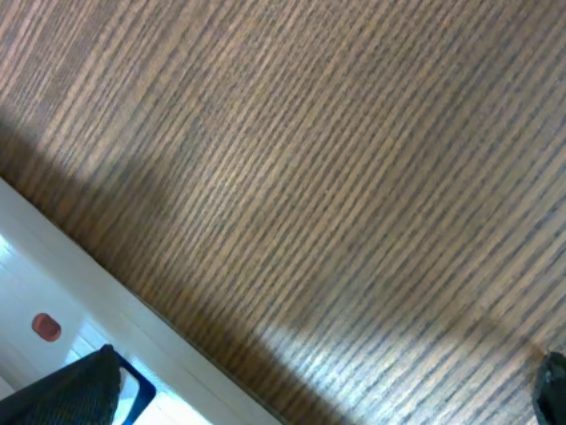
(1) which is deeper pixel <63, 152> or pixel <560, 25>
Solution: Pixel <63, 152>.
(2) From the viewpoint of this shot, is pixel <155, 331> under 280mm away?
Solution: Yep.
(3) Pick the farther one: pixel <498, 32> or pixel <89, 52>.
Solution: Pixel <89, 52>.
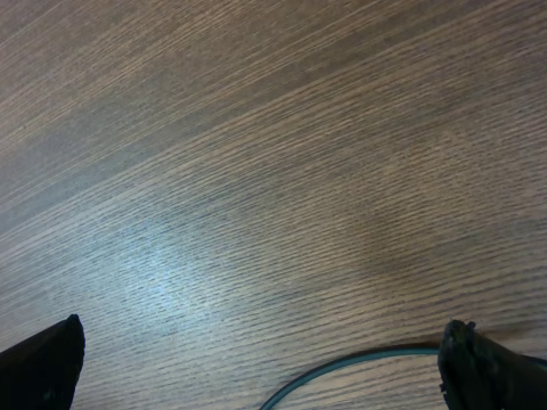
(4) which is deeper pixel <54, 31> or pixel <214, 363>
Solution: Pixel <54, 31>.
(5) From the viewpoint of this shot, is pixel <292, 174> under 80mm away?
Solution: Nope.
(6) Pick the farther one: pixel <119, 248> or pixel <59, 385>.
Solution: Pixel <119, 248>.
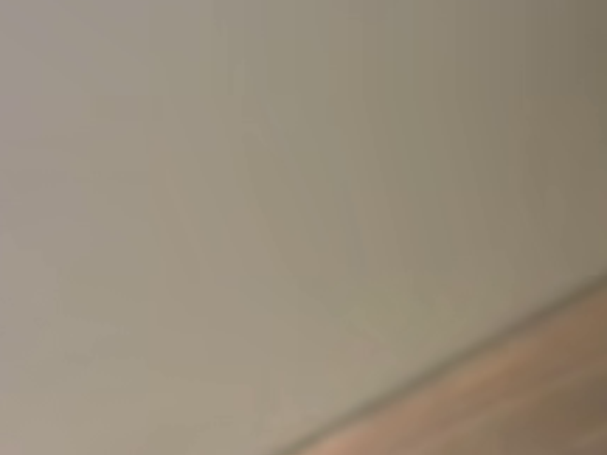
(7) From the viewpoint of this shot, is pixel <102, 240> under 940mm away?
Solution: Yep.
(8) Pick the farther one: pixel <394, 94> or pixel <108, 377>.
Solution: Pixel <108, 377>.
